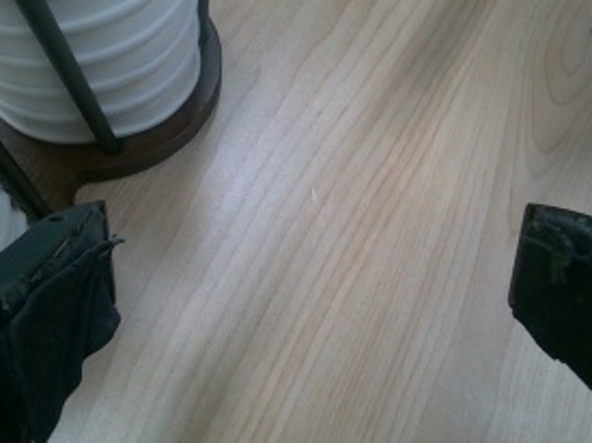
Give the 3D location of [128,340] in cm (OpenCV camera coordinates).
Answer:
(-5.8, 4.1, 15.9)

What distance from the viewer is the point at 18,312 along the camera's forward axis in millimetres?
63

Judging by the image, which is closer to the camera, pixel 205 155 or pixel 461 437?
pixel 461 437

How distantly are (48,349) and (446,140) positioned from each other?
0.182 metres

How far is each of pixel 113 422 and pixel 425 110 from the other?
17.8 centimetres

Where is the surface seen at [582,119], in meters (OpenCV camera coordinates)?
(0.133, -0.048, 0.224)

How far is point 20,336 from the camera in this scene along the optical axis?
63 millimetres

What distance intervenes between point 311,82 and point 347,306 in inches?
4.01

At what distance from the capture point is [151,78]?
0.157m

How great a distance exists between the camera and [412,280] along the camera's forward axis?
18.2 cm

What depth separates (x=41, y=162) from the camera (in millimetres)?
168

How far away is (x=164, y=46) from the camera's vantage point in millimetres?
152

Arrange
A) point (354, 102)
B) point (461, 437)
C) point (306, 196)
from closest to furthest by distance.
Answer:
point (461, 437) < point (306, 196) < point (354, 102)

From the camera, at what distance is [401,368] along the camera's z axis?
169 mm

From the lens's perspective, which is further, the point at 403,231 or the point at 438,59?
the point at 438,59

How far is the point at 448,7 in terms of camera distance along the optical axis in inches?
9.51

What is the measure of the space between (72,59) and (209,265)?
8.4cm

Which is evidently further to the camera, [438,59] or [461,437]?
[438,59]

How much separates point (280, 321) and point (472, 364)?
71mm

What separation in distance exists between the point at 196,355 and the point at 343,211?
79 mm

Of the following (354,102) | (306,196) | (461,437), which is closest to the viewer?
(461,437)

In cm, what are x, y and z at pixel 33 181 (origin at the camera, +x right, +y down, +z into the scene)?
(-9.7, -1.5, 16.5)

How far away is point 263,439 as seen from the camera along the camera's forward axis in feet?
0.504
